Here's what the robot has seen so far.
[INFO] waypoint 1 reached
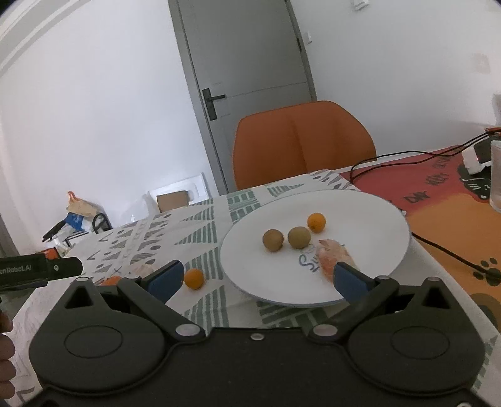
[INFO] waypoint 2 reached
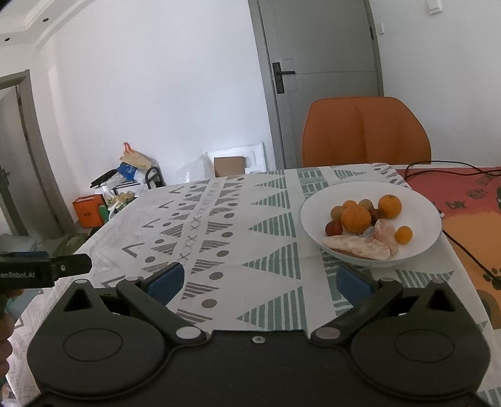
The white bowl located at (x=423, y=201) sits 29.4 centimetres from the camera.
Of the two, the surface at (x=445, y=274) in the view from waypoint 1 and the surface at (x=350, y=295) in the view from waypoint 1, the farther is the surface at (x=445, y=274) in the view from waypoint 1.
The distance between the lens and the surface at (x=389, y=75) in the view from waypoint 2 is 126.1 centimetres.
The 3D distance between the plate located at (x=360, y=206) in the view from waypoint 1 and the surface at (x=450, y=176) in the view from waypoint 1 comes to 27.5 centimetres.
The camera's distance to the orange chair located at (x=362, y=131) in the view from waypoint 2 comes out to 76.7 centimetres.
